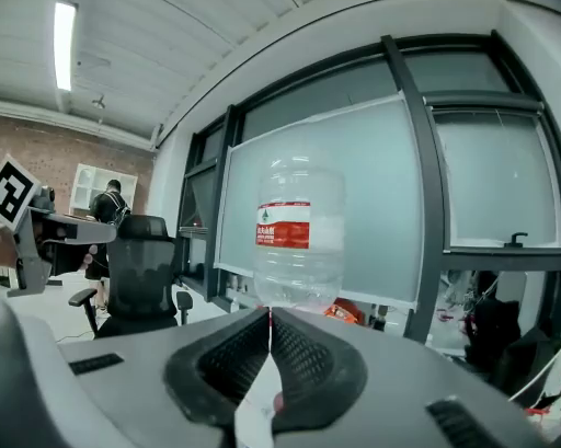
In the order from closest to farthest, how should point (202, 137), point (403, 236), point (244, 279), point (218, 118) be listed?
1. point (403, 236)
2. point (244, 279)
3. point (218, 118)
4. point (202, 137)

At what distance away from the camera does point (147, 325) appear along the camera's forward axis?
29.25 inches

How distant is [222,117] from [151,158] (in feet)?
5.59

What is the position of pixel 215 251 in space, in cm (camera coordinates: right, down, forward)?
(-62.0, 26.3, 150.4)

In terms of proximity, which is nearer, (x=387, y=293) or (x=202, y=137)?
(x=387, y=293)

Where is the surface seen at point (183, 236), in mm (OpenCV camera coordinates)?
(-1244, 157, 1939)

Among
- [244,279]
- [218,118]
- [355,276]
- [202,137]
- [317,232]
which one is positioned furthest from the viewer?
[202,137]

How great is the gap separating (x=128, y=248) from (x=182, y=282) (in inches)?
48.25

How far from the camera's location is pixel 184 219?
199.1 cm

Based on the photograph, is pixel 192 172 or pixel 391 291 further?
pixel 192 172

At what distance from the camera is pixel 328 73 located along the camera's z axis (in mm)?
1072

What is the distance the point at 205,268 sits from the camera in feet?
4.83

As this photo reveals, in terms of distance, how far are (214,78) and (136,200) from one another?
7.392 feet

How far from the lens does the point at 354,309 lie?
91.2 cm

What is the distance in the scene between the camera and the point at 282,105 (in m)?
1.33

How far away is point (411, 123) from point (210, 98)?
1.83m

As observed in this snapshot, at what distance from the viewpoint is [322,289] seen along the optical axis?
357mm

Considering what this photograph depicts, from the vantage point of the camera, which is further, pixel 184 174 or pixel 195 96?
pixel 184 174

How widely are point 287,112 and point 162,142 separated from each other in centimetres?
228.6

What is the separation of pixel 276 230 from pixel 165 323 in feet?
3.40

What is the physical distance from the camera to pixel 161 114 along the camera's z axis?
189.4 centimetres

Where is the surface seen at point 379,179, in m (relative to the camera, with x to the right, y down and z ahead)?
(0.537, -0.242, 0.810)

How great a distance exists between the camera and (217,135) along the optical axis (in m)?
1.90
